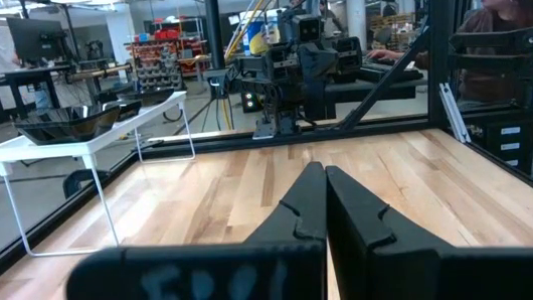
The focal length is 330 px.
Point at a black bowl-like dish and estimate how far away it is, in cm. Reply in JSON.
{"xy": [72, 124], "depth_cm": 38.7}
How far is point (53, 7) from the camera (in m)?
3.898
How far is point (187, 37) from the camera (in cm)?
378.0
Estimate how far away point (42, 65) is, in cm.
349.7
